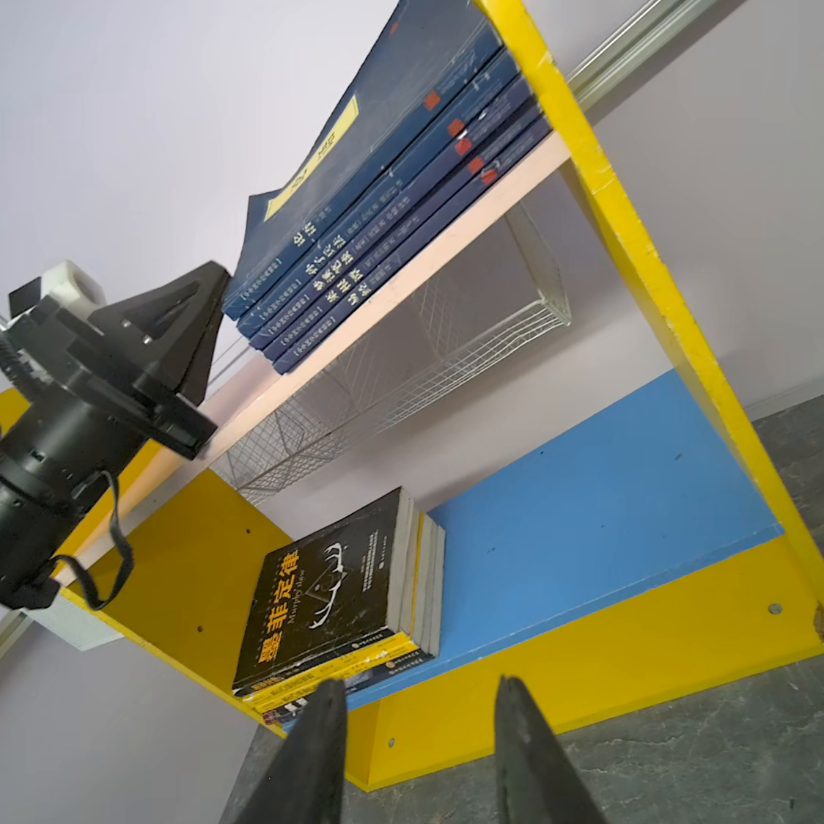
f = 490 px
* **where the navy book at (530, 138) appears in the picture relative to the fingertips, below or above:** above
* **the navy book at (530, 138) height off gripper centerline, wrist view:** up: 0.09 m
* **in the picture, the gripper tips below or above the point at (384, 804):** above
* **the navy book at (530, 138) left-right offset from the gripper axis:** right: 0.05 m
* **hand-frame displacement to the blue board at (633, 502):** right: 0.18 m, down: 0.15 m and forward: 0.27 m
